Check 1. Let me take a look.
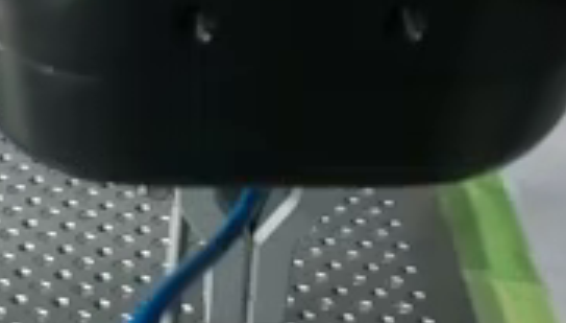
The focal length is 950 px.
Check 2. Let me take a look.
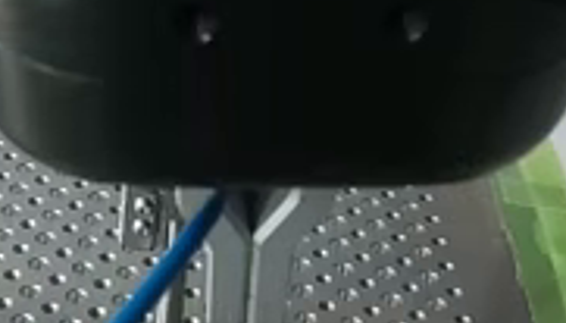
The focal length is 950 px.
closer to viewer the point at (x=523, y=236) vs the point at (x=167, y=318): point at (x=167, y=318)
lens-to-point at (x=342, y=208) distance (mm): 493
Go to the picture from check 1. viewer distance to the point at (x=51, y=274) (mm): 458
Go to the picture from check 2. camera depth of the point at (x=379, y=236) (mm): 475
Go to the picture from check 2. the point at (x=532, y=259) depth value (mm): 478
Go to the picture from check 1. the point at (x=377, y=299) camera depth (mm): 482
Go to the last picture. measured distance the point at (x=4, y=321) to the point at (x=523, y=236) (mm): 263
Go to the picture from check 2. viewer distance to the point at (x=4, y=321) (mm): 378
